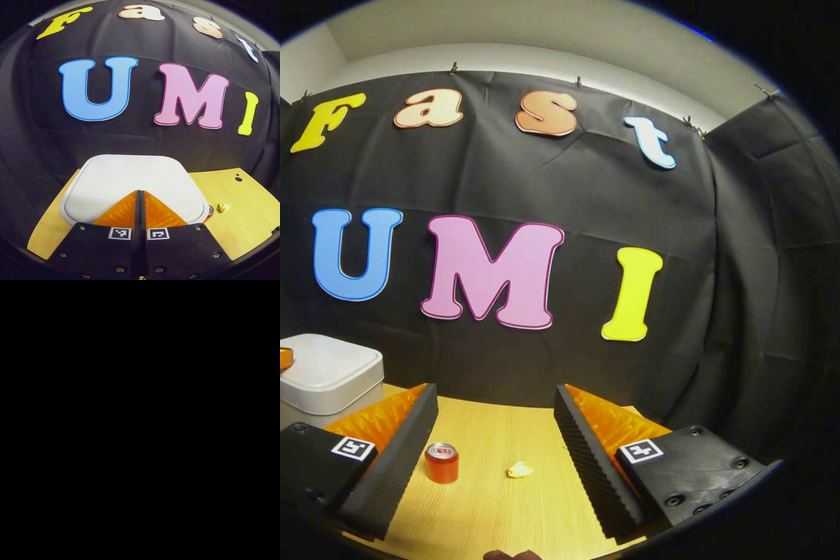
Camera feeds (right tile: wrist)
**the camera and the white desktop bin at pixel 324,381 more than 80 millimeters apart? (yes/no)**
Yes.

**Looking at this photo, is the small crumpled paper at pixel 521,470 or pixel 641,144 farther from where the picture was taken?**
Pixel 641,144.

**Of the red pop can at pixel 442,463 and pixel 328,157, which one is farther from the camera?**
Pixel 328,157.

